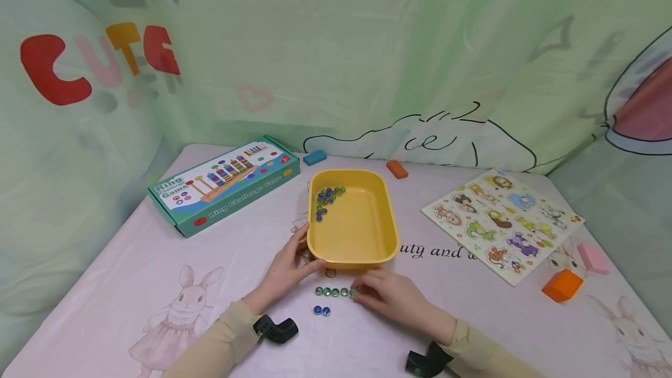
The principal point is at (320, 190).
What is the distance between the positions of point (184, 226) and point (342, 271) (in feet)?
1.053

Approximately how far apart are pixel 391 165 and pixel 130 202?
62.1 centimetres

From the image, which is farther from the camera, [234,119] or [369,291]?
[234,119]

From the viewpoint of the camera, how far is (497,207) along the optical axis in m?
0.585

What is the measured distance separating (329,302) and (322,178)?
0.937 feet

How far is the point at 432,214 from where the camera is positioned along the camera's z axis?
56.1 centimetres

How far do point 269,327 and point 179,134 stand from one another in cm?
56.8

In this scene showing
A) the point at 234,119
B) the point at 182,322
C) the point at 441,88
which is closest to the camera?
the point at 182,322

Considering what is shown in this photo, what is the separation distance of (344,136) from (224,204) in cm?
33.9

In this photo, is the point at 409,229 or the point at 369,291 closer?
the point at 369,291

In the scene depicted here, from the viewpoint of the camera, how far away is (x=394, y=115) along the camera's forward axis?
0.563m

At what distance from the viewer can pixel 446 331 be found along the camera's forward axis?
0.338 metres

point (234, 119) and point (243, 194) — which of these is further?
point (234, 119)

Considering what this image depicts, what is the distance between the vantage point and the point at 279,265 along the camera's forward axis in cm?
40.7

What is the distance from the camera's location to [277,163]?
60.1cm

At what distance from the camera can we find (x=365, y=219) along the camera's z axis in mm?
547

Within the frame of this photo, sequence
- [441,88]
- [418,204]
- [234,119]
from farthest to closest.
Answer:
1. [234,119]
2. [418,204]
3. [441,88]

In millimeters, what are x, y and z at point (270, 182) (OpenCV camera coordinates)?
(-118, -20, 589)

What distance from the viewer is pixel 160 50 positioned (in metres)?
0.541

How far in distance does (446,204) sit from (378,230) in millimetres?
192

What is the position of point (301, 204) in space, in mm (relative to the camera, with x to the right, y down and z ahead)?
(-43, 36, 581)

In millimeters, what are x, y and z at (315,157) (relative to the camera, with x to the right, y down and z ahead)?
(-15, -97, 668)

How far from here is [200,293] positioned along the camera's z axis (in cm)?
43.4
